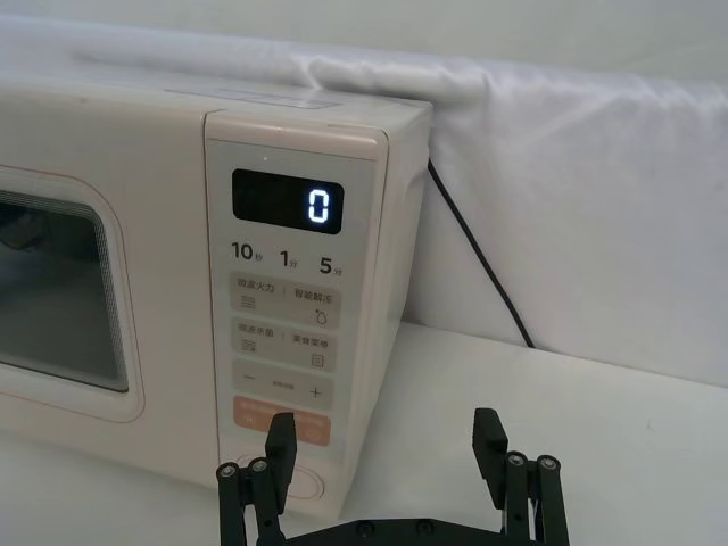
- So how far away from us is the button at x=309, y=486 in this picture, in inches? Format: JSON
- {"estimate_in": 10.8}
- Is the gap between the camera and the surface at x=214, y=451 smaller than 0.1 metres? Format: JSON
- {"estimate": false}
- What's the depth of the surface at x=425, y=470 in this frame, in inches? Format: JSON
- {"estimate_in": 13.7}
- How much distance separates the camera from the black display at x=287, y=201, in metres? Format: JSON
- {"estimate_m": 0.203}
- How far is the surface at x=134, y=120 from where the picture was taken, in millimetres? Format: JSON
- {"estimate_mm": 204}
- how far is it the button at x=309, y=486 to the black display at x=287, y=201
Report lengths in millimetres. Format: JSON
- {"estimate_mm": 177}
